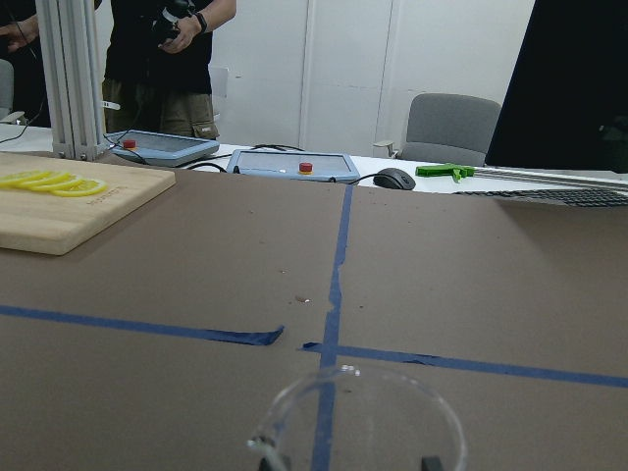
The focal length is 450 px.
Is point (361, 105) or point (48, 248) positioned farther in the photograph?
point (361, 105)

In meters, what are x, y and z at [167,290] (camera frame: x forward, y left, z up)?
(0.354, 0.115, -0.044)

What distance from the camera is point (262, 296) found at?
1.170 feet

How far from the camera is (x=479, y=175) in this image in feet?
3.926

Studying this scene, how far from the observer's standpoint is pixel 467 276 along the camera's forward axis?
417mm

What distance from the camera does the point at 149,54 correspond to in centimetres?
150.0

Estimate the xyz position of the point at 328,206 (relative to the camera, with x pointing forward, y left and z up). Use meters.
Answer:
(0.573, -0.016, 0.035)

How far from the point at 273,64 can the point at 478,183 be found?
5.330ft

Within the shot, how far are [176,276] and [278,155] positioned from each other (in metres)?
0.793

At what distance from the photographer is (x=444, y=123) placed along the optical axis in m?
2.210

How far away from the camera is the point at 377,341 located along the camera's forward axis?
1.023 feet

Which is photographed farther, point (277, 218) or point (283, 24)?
point (283, 24)

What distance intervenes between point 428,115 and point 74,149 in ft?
6.162

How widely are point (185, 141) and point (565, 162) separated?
0.882 metres

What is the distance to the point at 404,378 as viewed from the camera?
0.275 m

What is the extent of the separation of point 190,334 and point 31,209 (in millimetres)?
250

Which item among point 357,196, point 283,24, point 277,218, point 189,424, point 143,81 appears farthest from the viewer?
point 283,24

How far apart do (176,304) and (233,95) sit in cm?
233.8

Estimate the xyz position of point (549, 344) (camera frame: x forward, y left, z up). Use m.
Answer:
(0.323, -0.167, -0.079)

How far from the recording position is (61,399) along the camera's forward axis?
0.242 metres

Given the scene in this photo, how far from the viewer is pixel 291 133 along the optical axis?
255.4 cm

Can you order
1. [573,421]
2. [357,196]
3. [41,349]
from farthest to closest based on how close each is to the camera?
[357,196] > [41,349] > [573,421]

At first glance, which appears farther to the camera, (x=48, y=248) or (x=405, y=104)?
(x=405, y=104)
